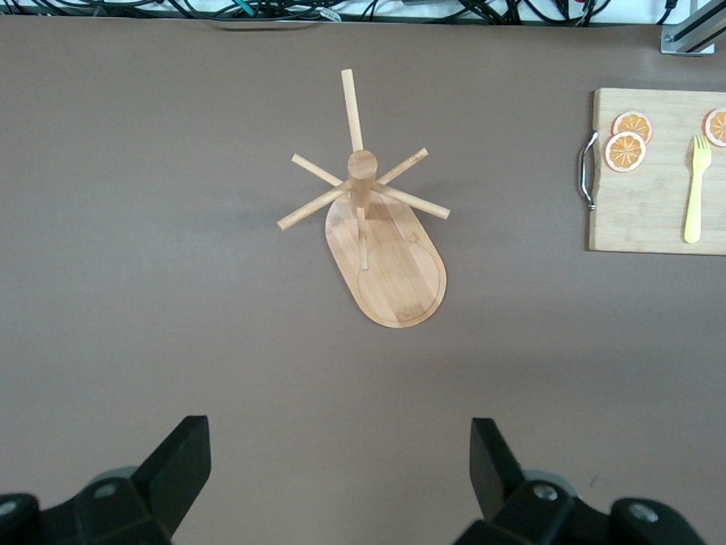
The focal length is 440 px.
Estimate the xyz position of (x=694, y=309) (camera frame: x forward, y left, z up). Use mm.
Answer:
(664, -507, -56)

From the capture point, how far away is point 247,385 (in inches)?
25.62

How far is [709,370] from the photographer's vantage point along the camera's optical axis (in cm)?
66.5

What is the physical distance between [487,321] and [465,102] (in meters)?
0.327

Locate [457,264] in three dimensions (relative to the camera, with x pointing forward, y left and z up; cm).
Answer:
(65.6, -14.0, 1.2)

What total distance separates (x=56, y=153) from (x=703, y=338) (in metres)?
1.004

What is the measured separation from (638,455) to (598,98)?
54.1 cm

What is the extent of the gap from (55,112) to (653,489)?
105.4 centimetres

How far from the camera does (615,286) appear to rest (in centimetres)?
66.1

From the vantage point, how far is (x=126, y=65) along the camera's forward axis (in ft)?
2.113

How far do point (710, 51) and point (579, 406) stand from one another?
0.566 m

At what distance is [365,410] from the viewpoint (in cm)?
65.5

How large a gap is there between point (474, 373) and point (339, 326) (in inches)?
8.39

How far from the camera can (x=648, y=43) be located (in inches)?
25.87

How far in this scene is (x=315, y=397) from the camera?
0.653 meters

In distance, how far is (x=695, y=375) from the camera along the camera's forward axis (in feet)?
2.182

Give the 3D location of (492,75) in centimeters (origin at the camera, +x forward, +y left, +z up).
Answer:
(65.5, -19.3, 29.2)

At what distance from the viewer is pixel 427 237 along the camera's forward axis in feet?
2.117
